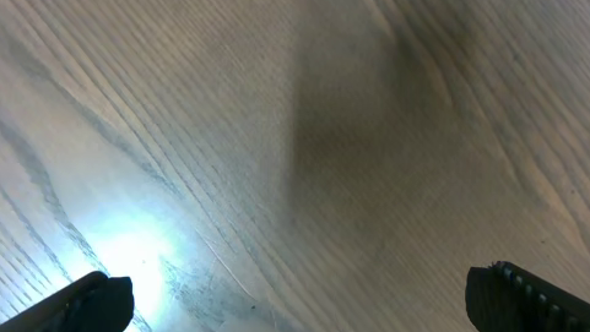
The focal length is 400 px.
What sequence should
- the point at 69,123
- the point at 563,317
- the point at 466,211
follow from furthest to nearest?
the point at 466,211, the point at 69,123, the point at 563,317

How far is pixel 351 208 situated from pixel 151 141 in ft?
0.459

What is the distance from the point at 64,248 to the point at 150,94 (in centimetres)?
11.1

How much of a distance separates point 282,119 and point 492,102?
0.153 metres

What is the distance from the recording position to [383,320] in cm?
27.5

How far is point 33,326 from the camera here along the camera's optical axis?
67 millimetres

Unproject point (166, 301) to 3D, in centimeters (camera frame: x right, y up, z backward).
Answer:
(-8.3, -8.7, -26.0)

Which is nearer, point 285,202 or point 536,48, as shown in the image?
point 285,202

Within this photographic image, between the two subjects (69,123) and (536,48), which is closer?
(69,123)

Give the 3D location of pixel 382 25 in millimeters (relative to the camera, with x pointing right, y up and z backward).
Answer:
(62, 100, -277)

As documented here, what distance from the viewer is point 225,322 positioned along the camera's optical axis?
264mm

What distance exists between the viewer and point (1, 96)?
24.9cm

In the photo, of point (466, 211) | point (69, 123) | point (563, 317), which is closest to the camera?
point (563, 317)

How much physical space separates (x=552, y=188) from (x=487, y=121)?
7.0cm

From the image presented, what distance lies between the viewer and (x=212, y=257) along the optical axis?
0.863ft

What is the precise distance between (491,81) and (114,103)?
0.262m

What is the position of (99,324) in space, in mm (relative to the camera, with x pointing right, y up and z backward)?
(-42, -34, -88)

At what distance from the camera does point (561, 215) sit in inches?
11.45

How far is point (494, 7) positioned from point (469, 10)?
0.068ft

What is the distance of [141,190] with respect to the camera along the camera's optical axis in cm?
25.8

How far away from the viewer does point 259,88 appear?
0.267 m

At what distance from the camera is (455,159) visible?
0.282 m

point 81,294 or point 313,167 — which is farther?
point 313,167
